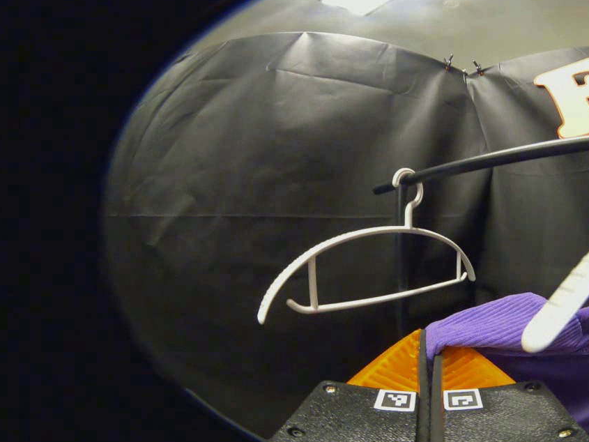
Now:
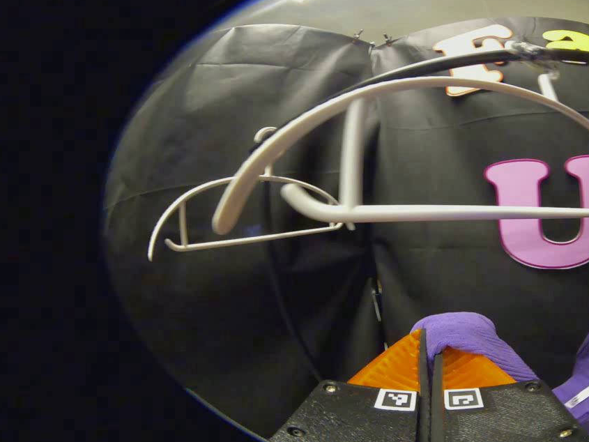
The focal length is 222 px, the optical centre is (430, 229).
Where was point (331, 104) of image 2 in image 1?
moved
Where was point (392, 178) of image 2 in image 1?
[507, 226]
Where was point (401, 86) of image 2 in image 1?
moved
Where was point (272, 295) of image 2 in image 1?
[374, 338]
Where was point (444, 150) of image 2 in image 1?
[559, 199]
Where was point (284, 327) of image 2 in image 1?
hidden
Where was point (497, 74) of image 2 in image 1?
out of view
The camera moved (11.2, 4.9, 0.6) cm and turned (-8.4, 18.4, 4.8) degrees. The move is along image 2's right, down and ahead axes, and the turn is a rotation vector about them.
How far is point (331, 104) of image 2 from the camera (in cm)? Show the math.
In image 1: it moved, so can't triangulate
Estimated depth ~ 7.3 cm
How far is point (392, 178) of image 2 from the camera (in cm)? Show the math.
In image 1: (507, 226)
Lens distortion: too large to triangulate
Estimated depth ~ 61.1 cm
